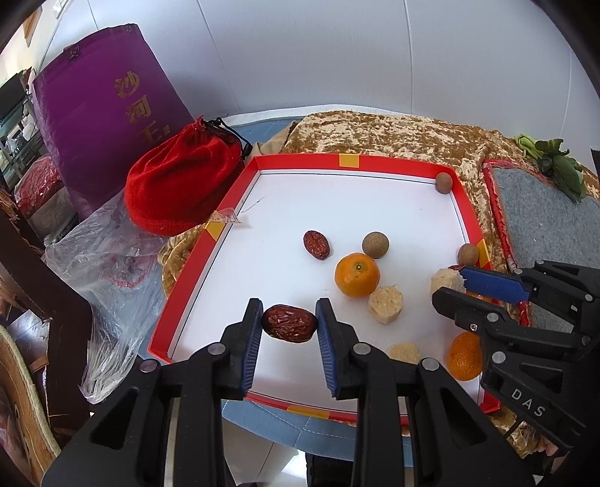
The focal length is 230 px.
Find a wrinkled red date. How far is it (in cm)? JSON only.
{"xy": [288, 323], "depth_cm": 10.9}
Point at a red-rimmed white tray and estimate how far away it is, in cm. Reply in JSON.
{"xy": [300, 163], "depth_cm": 28.5}
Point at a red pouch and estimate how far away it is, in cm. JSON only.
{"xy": [179, 182], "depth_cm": 22.8}
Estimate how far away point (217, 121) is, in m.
0.272
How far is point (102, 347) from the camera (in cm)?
18.6
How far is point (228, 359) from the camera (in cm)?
7.7
